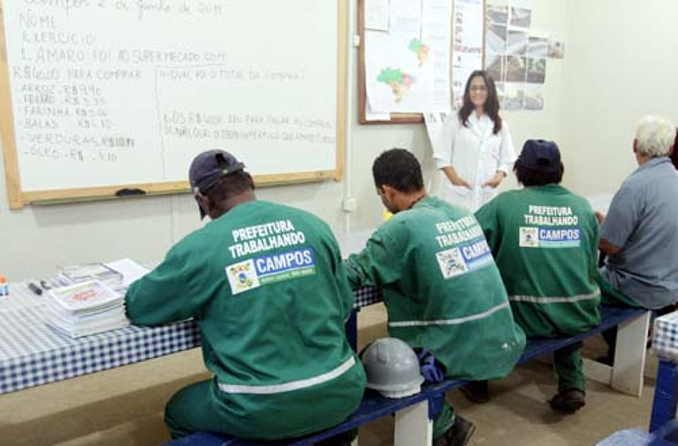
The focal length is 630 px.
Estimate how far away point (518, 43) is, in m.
5.047
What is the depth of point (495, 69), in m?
4.910
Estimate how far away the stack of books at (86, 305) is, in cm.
159.4
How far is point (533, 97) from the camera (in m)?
5.322
